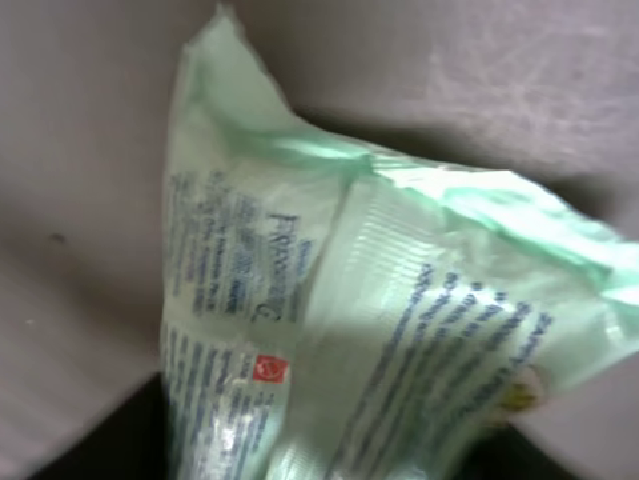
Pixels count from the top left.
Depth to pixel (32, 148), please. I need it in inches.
3.6

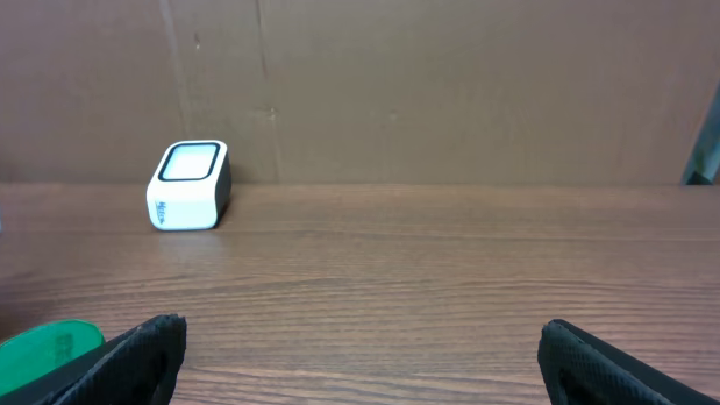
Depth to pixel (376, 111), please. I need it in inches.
22.9

